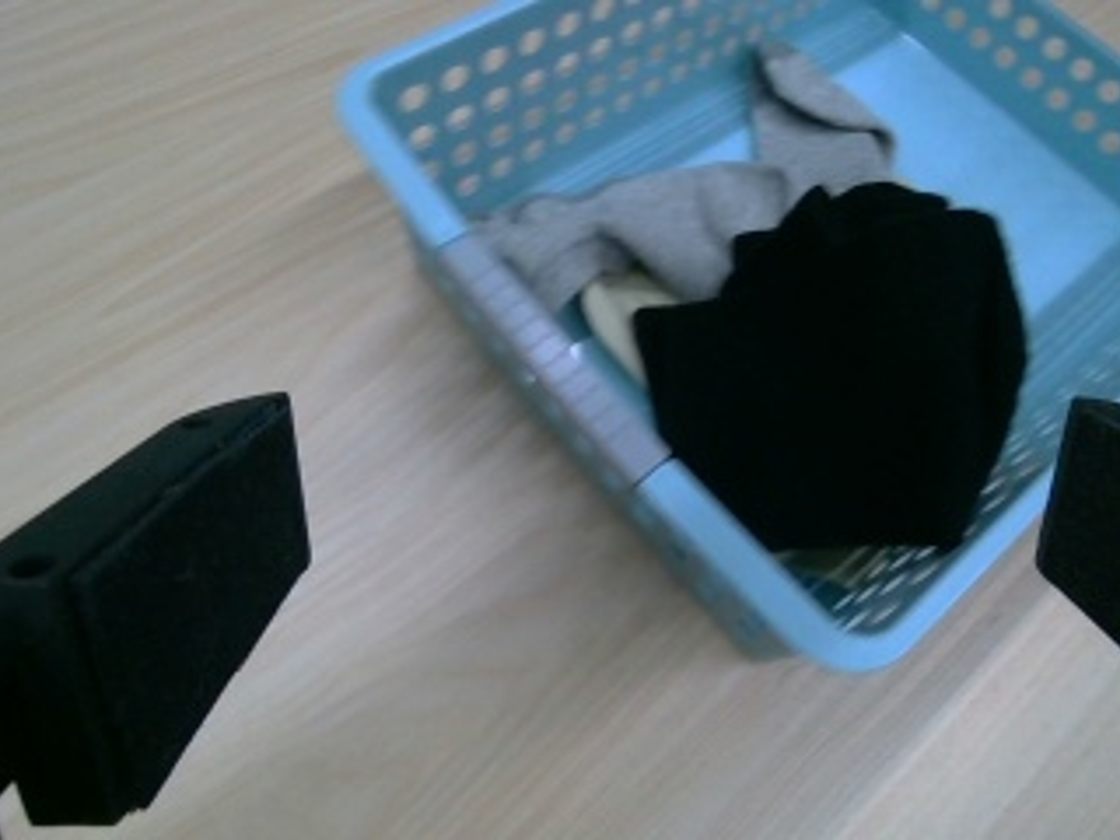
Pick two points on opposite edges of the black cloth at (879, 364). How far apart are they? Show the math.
Real span ≈ 11.1 cm
Endpoints: (650, 370), (1024, 361)
Apparent span = √((1024 − 650)² + (370 − 361)²) = 374 px
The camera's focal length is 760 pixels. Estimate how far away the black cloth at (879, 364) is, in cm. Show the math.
Distance from the camera = focal length × real span / apparent span = 760 × 11.1 / 374 = 22.6 cm
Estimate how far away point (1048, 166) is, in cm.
34.3
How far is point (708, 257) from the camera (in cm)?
28.1
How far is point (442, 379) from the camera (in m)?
0.271
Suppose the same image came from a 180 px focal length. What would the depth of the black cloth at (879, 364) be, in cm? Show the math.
Distance from the camera = focal length × real span / apparent span = 180 × 11.1 / 374 = 5.3 cm
